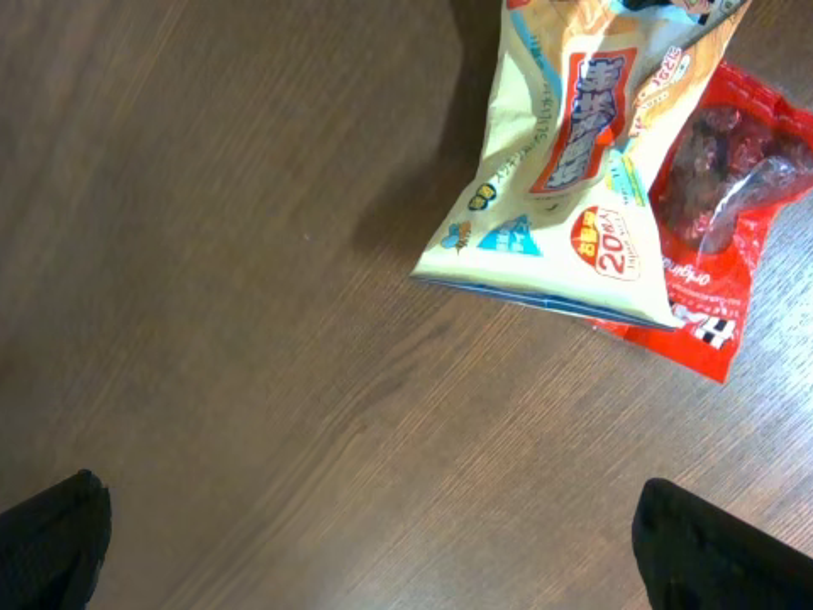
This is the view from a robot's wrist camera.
[request] Suppose the red foil snack bag at (759, 149) and a cup placed at the exact middle of the image trade positions. Which way does the red foil snack bag at (759, 149) travel, left or right?
[reply] left
[request] In a top-bottom mirrored copy of this photo, which side shows the red foil snack bag at (759, 149), right or left?
[reply] right
[request] If the cream-and-yellow printed snack bag at (546, 243) gets towed away from the middle of the image, which side goes last, left or right?
[reply] left
